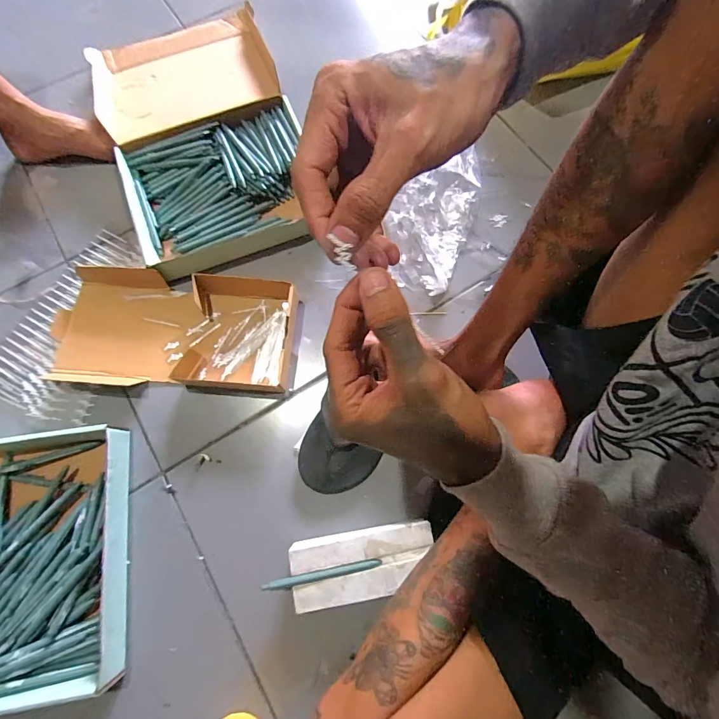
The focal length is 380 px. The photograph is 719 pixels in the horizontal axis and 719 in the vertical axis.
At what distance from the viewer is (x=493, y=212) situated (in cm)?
64.6

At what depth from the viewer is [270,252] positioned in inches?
24.72

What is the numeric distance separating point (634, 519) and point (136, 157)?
0.84m

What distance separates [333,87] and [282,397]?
0.44 m

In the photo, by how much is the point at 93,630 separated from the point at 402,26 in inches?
46.44

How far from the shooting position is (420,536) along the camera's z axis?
46.7 centimetres

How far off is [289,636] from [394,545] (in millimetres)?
172

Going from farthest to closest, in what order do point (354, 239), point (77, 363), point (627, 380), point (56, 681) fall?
1. point (77, 363)
2. point (56, 681)
3. point (627, 380)
4. point (354, 239)

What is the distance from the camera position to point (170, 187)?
2.102 ft

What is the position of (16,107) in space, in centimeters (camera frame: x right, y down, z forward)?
(-54.1, -39.7, 59.3)

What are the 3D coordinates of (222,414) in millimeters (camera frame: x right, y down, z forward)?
(-202, 81, 555)

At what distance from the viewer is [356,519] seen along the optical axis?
0.51m

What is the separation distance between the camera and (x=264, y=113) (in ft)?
2.15

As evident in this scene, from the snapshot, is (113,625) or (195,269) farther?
(195,269)

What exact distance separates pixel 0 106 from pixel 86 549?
2.231ft

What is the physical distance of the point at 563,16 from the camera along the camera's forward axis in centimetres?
19.8

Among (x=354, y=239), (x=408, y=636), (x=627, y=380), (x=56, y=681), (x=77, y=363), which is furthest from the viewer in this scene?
(x=77, y=363)

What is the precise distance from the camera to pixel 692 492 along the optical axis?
32.0 centimetres

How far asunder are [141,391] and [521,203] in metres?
0.69

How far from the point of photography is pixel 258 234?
0.60m

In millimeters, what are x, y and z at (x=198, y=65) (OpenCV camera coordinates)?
(-318, -581, 744)

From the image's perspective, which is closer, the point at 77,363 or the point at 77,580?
the point at 77,580

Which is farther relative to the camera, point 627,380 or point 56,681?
point 56,681
